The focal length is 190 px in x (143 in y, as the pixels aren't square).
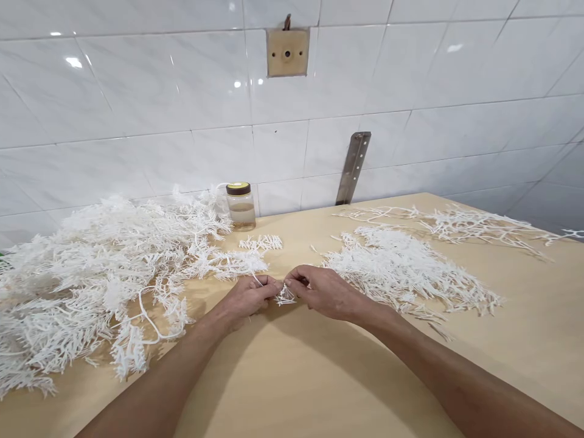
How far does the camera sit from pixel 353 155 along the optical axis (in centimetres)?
64.0

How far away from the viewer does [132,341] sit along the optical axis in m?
0.247

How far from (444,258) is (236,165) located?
0.563 metres

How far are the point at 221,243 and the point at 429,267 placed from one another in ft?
1.505

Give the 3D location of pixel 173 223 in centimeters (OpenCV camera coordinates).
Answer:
(-28.6, 1.3, 41.9)

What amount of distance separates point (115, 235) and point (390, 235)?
612 millimetres

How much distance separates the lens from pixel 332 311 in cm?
28.6

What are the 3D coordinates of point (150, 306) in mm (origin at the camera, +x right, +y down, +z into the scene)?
(-272, 229, 322)

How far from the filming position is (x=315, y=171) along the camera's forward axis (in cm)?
63.3

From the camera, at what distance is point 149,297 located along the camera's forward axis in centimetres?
33.1

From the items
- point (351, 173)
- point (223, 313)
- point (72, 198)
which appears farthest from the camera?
point (351, 173)

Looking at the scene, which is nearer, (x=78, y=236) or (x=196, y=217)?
(x=78, y=236)

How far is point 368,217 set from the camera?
67.9 centimetres

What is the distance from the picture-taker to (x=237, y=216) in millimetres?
535

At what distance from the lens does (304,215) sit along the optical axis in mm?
670

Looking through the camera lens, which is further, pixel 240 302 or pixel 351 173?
pixel 351 173

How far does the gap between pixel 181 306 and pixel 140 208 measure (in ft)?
1.044

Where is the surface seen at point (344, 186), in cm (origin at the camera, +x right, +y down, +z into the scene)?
(16.7, -14.6, 70.9)

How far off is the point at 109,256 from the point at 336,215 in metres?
0.617

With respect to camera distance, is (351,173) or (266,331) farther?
(351,173)

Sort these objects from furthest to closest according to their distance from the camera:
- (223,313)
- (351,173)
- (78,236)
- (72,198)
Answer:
(351,173)
(72,198)
(78,236)
(223,313)

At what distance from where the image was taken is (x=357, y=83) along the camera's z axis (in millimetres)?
498

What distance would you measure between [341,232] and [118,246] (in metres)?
0.547
